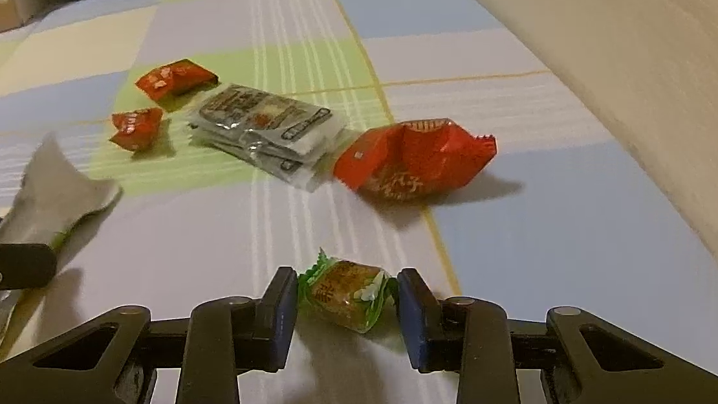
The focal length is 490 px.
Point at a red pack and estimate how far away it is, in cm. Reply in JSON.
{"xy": [403, 161], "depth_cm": 19.0}
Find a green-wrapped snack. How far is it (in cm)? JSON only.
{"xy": [346, 292], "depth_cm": 13.4}
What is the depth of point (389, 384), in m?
0.148
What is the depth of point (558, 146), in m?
0.238
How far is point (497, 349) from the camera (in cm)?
7.5
